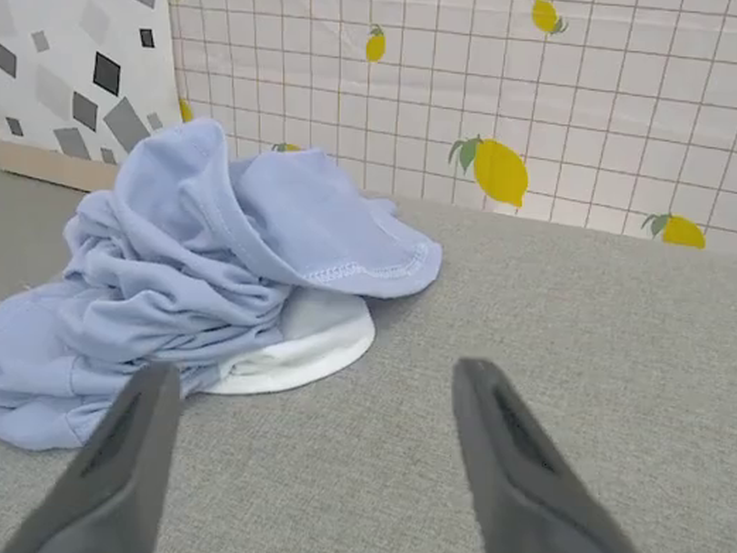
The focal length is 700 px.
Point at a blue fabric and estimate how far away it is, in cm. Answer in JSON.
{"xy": [214, 229], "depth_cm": 29.9}
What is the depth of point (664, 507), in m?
0.256
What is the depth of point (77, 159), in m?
1.352
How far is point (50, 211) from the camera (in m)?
1.348
